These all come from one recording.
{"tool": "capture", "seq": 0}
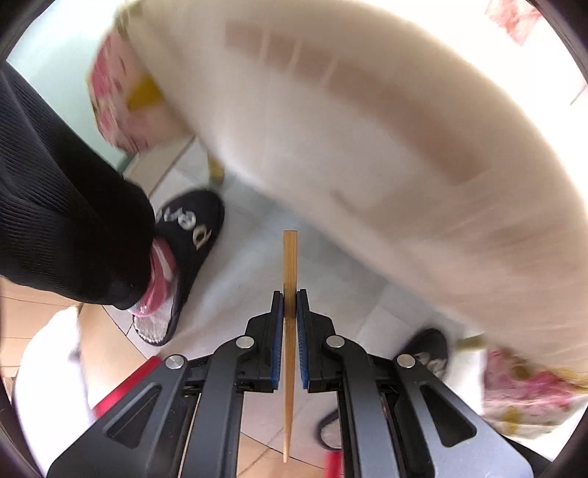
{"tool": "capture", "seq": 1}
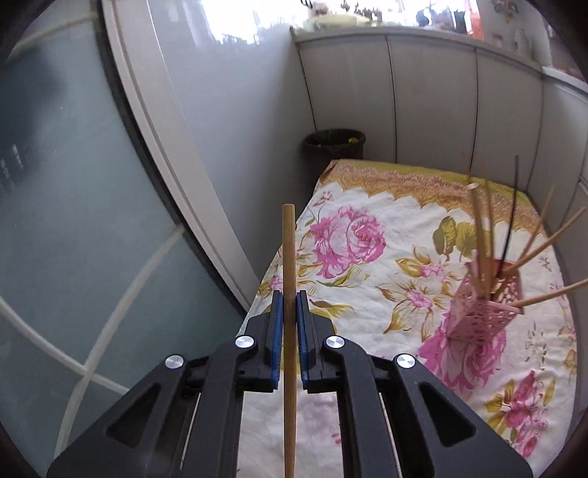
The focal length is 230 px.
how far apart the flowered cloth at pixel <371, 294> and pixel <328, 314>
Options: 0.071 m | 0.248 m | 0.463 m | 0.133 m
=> 0.071 m
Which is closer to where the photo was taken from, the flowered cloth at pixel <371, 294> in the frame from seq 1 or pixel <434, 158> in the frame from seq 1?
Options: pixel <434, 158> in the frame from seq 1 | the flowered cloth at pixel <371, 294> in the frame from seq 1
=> the flowered cloth at pixel <371, 294> in the frame from seq 1
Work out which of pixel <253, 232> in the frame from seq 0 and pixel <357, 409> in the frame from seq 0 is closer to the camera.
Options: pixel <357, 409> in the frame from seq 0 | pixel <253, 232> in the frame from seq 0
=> pixel <357, 409> in the frame from seq 0
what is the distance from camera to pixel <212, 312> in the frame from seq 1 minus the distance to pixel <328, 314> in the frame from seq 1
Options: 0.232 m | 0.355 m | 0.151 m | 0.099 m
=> 0.099 m
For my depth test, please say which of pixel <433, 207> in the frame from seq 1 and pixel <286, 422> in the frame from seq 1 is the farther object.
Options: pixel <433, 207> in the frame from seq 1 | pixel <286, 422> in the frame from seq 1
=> pixel <433, 207> in the frame from seq 1
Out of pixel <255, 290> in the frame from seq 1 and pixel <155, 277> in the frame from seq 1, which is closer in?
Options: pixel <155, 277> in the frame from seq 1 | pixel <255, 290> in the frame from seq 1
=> pixel <155, 277> in the frame from seq 1
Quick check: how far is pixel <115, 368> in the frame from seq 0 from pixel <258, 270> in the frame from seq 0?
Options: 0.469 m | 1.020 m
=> 0.469 m
